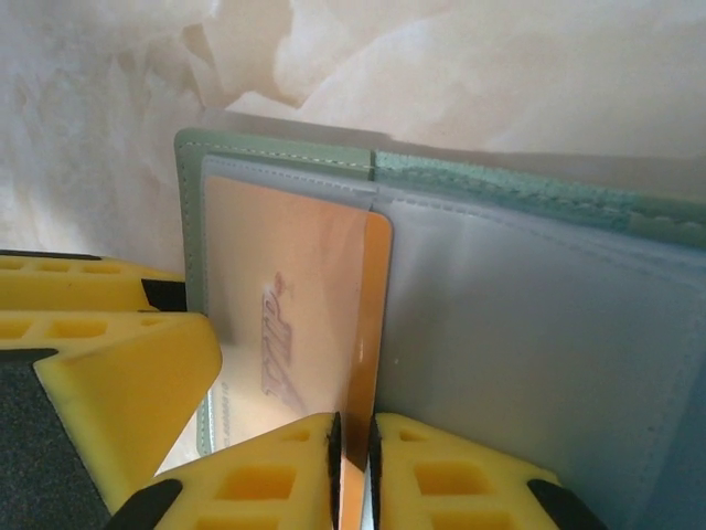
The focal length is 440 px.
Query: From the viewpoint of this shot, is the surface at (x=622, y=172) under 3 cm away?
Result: no
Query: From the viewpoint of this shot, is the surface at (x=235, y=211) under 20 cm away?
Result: yes
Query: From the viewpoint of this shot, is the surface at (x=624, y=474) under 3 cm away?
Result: no
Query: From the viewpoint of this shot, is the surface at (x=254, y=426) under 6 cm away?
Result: no
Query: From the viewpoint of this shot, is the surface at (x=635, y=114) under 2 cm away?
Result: no
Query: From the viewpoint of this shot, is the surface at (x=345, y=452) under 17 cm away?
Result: yes
